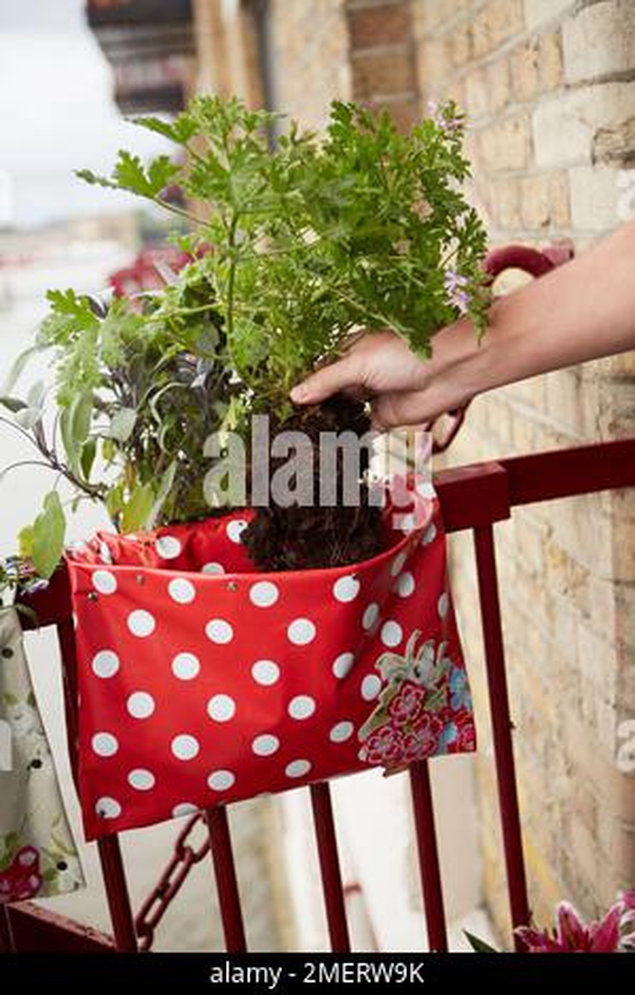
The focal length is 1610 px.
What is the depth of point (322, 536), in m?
1.377
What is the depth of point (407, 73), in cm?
248.5
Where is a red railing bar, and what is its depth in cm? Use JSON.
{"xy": [500, 725], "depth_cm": 158.7}
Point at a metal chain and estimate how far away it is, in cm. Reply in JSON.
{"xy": [170, 883], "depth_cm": 195.6}
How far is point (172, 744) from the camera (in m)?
1.413
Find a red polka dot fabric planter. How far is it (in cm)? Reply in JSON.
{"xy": [255, 670], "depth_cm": 139.2}
